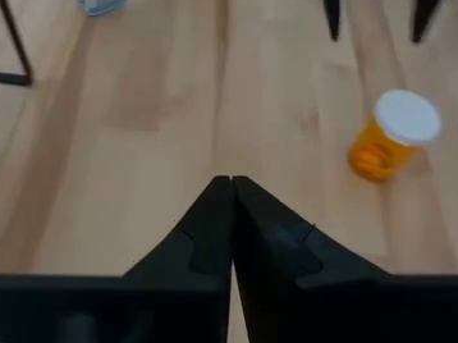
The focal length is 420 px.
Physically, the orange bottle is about 73 mm in length.
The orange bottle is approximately 37 mm in width.
